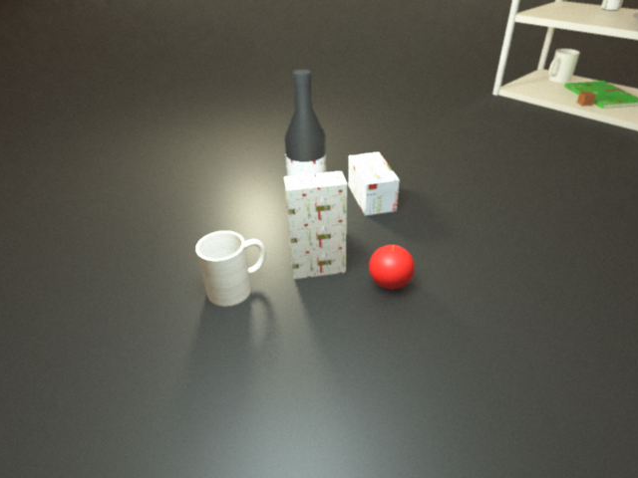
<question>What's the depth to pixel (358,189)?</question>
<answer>about 37.6 in</answer>
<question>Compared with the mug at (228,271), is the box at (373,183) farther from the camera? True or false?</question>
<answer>true</answer>
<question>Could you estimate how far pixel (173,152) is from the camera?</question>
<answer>about 47.3 in</answer>
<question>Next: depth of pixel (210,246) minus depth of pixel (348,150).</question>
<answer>about -17.6 in</answer>
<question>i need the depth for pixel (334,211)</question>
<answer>about 28.0 in</answer>
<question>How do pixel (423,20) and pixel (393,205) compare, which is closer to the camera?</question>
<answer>pixel (393,205)</answer>
